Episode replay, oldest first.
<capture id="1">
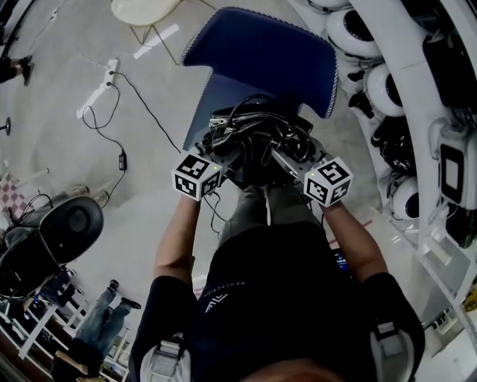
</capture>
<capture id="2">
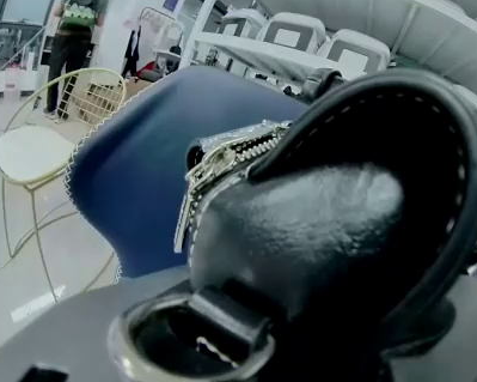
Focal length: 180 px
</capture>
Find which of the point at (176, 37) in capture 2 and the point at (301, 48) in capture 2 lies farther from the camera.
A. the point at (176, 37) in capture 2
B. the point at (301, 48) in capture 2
A. the point at (176, 37) in capture 2
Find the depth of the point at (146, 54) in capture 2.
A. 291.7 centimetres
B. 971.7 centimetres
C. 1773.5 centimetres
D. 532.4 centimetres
A. 291.7 centimetres
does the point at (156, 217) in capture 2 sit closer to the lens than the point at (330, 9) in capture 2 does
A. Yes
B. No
A. Yes
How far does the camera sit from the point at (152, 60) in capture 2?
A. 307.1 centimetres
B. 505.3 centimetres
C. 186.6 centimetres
A. 307.1 centimetres
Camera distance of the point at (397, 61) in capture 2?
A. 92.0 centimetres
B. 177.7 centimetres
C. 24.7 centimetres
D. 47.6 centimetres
D. 47.6 centimetres
